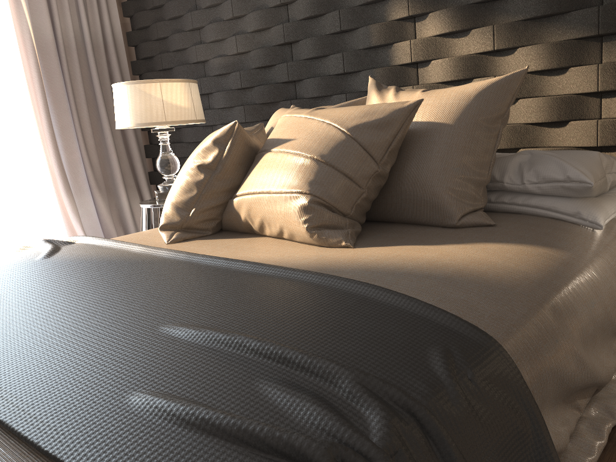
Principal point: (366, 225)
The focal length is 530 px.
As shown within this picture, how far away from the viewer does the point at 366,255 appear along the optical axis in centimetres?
136

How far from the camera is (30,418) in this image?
2.30 ft

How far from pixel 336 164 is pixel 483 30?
41.3 inches

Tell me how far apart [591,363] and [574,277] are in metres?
0.21

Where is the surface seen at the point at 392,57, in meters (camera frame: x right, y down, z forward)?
(0.12, -0.79, 2.48)

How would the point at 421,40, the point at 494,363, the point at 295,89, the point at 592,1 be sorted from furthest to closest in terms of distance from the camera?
1. the point at 295,89
2. the point at 421,40
3. the point at 592,1
4. the point at 494,363

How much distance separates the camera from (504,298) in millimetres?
1104

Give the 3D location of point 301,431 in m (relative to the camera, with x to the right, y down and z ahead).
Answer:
(-0.08, 0.25, 0.65)

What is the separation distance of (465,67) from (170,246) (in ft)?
4.59

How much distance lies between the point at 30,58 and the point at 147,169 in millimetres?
1027

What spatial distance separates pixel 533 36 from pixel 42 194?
120 inches

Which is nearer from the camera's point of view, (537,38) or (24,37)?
(537,38)

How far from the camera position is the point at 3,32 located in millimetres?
3177

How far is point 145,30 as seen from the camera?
3.68 m

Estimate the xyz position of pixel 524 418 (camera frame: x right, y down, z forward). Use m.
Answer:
(0.26, 0.31, 0.85)

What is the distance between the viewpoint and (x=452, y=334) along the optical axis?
0.90 m

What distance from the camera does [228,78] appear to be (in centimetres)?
324

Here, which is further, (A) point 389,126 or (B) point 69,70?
(B) point 69,70

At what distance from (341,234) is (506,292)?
20.3 inches

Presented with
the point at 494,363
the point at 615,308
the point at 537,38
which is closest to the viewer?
the point at 494,363

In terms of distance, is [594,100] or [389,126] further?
[594,100]

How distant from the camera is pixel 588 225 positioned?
1596mm

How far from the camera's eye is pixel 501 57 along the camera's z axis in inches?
85.7
